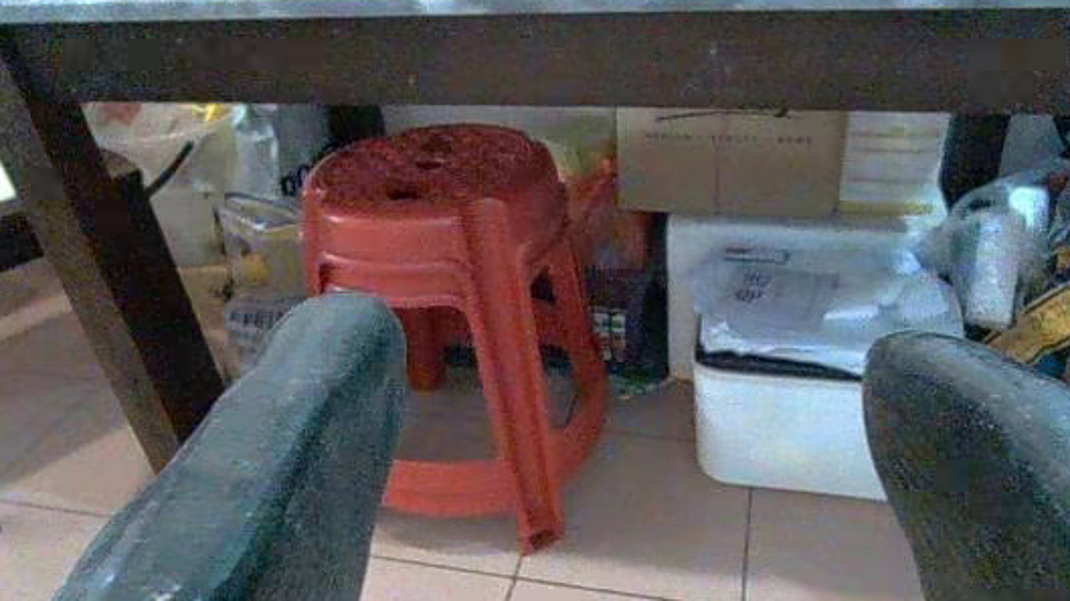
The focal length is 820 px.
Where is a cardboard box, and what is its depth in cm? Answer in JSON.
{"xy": [686, 160], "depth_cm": 111.8}
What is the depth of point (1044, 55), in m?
0.557
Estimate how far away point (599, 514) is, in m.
1.089
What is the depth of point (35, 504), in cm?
116.2
